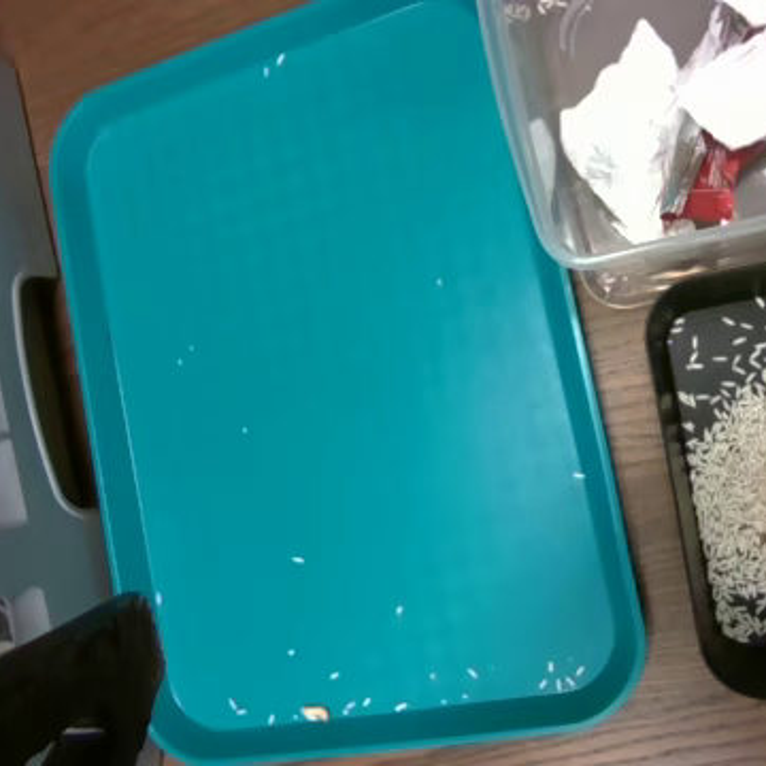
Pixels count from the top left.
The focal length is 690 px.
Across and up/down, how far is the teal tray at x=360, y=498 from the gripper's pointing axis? You'd move 72 mm to the left and 150 mm down.
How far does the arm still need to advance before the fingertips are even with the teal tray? 252 mm.
